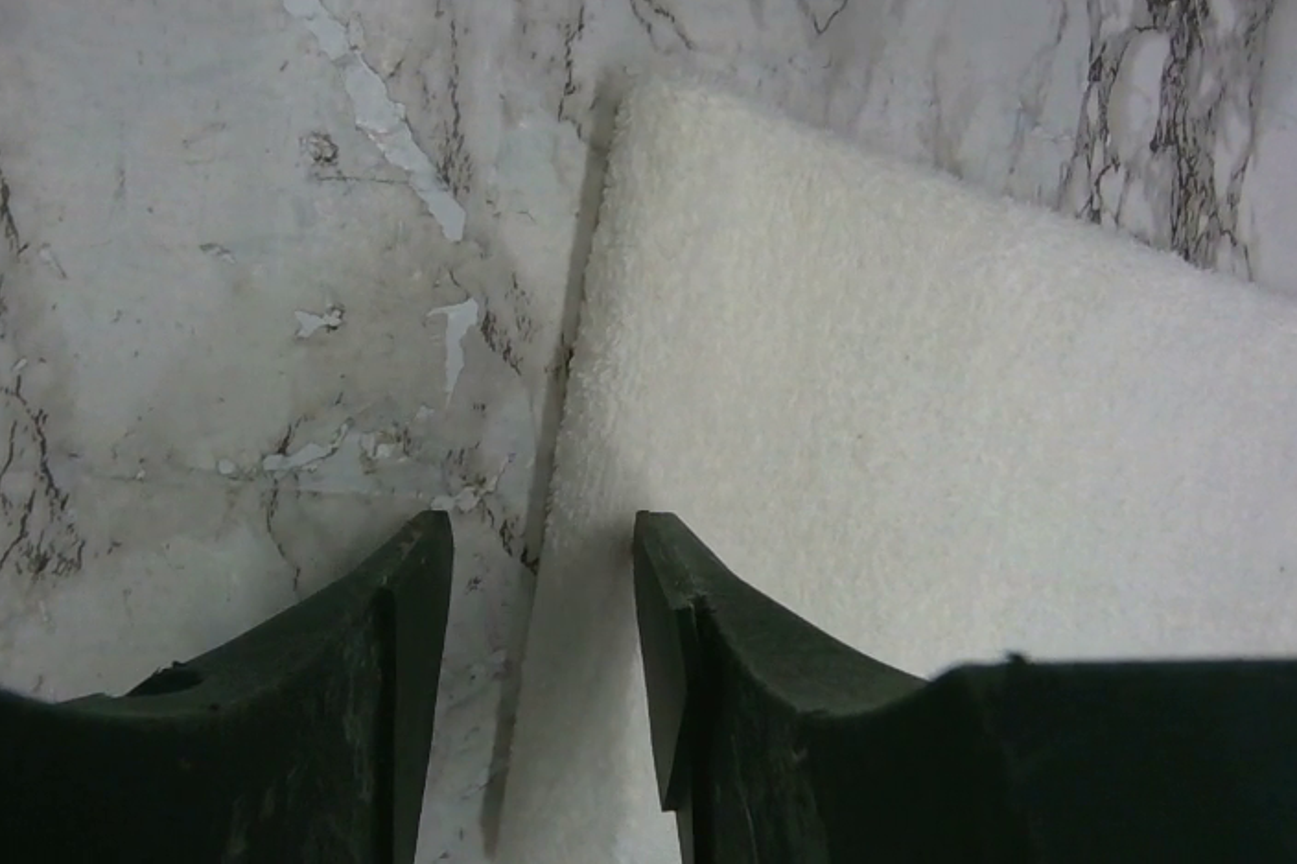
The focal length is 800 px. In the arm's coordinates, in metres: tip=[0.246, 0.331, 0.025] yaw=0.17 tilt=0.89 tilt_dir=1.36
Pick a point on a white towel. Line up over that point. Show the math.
White towel: pixel (990, 430)
Spot straight below the gripper: (520, 515)
Gap right in the image ≈ 0.115 m
Gap up in the image ≈ 0.014 m
Image right, in the arm's axes = (cos(yaw), sin(yaw)) = (cos(0.17), sin(0.17)) = (0.986, 0.169)
Image up, in the arm's axes = (-sin(yaw), cos(yaw)) = (-0.169, 0.986)
Move = gap right · image right + gap up · image up = 0.115 · (0.986, 0.169) + 0.014 · (-0.169, 0.986) = (0.111, 0.033) m
Target = tip + move = (0.246, 0.331) + (0.111, 0.033) = (0.357, 0.364) m
Length of the move = √(0.111² + 0.033²) = 0.116 m
Lined up before the move (within 0.02 m)? 0.116 ≥ 0.02, so no
